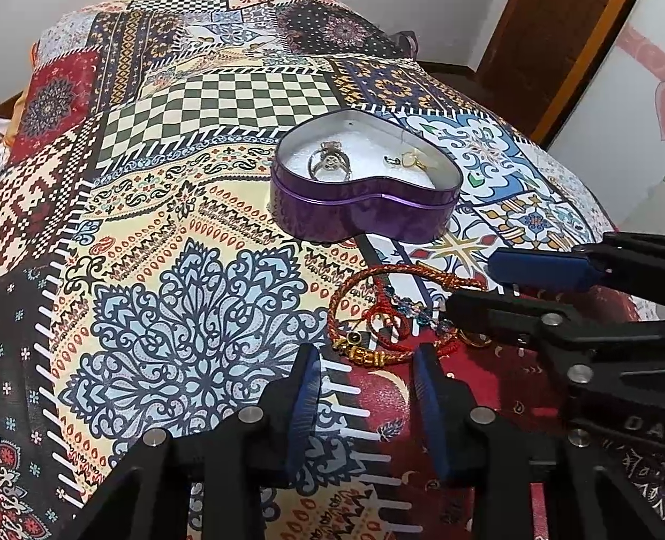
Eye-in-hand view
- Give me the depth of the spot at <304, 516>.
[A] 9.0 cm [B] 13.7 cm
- [A]
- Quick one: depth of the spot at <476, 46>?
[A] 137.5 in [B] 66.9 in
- [B]
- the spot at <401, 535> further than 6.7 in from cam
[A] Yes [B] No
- [B]
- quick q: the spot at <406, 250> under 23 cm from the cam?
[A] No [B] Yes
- [B]
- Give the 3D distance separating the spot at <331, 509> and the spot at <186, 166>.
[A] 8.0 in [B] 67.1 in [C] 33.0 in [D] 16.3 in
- [A]
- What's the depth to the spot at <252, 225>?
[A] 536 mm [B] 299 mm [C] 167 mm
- [C]
